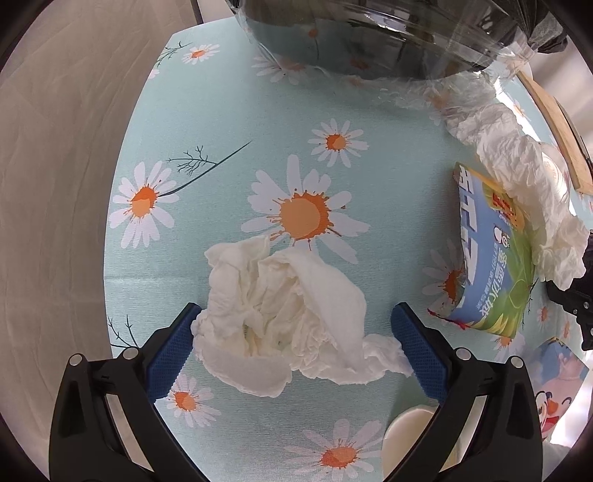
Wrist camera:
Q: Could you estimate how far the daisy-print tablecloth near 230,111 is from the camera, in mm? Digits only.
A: 136
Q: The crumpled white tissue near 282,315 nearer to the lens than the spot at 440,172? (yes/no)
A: Yes
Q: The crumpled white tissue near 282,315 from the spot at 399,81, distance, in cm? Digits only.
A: 14.8
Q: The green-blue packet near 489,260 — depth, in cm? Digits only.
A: 7.4
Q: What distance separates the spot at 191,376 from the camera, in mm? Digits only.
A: 104
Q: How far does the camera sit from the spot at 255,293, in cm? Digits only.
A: 9.5
